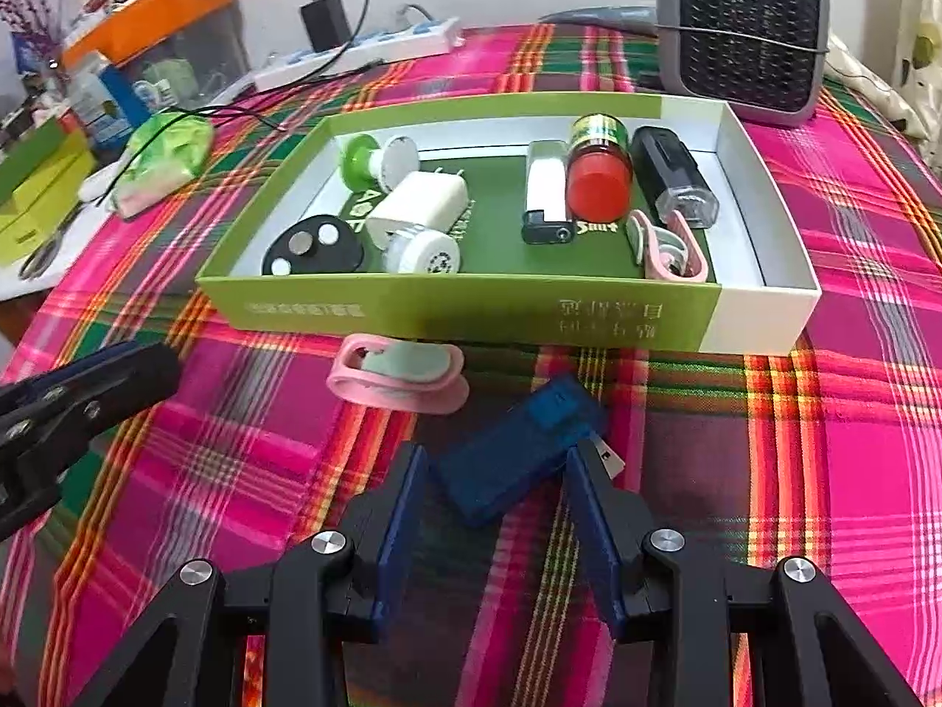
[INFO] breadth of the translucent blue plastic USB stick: 2.2 centimetres.
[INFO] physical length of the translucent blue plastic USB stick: 5.1 centimetres.
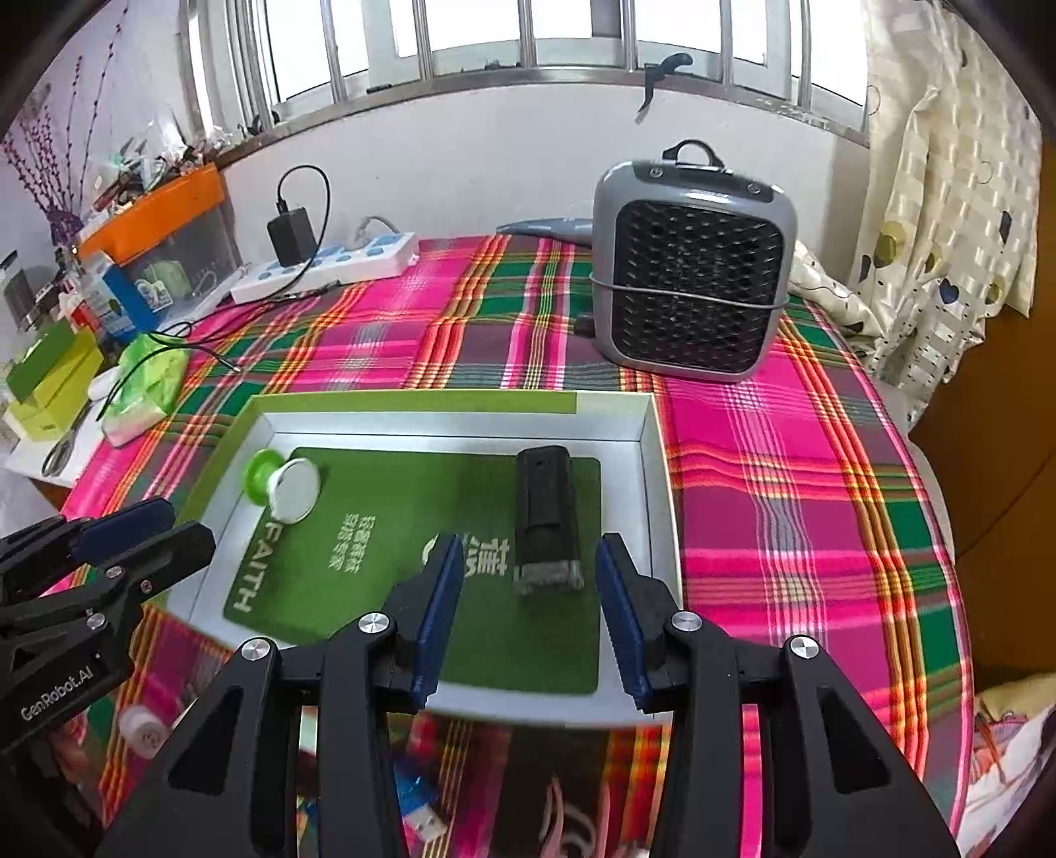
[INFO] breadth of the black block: 2.6 centimetres.
